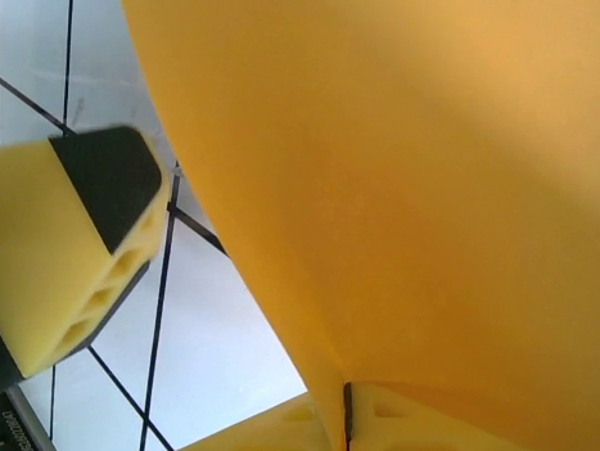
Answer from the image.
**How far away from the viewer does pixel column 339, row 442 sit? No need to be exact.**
About 7 cm.

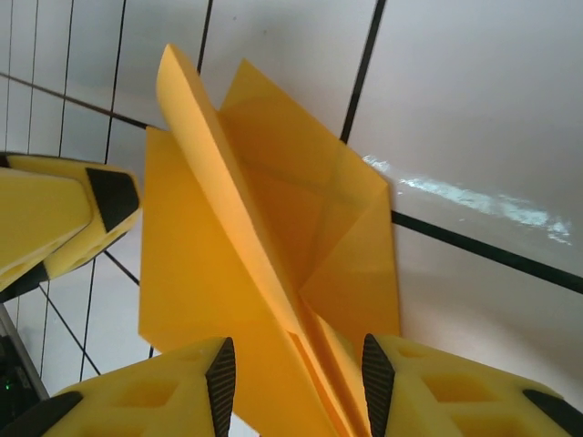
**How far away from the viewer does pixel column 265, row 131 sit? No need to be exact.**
About 16 cm.

